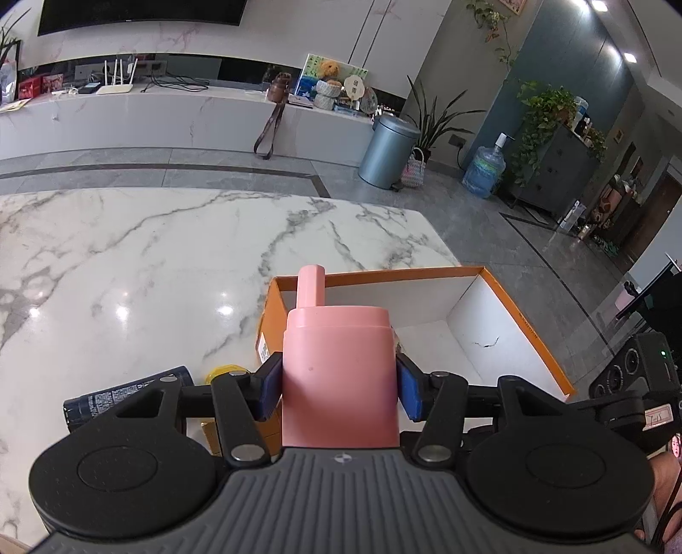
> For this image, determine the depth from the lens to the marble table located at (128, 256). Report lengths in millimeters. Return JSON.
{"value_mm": 364}
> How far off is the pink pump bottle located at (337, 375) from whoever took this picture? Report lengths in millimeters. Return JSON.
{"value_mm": 116}
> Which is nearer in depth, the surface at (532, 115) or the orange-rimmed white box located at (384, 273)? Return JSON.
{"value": "orange-rimmed white box located at (384, 273)"}
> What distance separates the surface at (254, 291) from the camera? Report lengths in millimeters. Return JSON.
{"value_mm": 402}
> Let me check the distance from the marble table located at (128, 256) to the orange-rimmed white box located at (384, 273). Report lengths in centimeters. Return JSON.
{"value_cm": 33.8}
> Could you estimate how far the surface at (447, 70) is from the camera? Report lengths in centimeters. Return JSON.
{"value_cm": 176.3}
